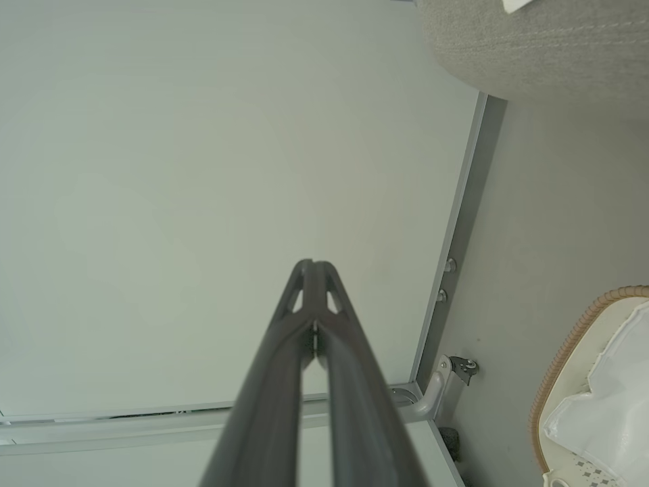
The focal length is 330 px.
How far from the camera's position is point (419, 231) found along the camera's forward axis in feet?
2.503

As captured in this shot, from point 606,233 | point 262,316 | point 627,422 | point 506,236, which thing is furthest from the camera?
point 262,316

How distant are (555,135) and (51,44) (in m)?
0.845

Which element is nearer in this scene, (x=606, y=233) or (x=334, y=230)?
(x=606, y=233)

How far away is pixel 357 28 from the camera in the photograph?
1.820 ft

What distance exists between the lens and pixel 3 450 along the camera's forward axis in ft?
2.456

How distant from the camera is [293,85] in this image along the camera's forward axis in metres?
0.580

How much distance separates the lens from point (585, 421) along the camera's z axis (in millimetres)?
422

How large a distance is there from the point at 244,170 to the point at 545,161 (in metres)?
0.543

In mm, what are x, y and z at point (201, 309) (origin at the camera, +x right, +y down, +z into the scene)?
(-289, 156, 768)

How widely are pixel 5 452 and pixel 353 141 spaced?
112.7cm

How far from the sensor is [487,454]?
77.8 cm

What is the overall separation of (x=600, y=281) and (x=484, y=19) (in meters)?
0.455

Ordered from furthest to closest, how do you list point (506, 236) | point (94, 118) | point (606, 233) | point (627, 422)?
point (506, 236)
point (94, 118)
point (606, 233)
point (627, 422)

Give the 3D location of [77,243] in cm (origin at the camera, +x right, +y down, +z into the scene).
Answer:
(-50.4, 0.1, 64.1)

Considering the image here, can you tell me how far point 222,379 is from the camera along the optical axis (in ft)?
2.915

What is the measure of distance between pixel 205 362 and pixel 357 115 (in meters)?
0.702

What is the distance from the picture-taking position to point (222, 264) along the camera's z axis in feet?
2.373

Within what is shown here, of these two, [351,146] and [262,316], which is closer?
[351,146]

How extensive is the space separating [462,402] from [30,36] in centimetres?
117.4

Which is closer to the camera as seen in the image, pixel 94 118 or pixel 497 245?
pixel 94 118

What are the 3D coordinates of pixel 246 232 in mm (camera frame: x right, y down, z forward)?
(-166, -23, 697)

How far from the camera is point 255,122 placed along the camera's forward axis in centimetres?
59.9
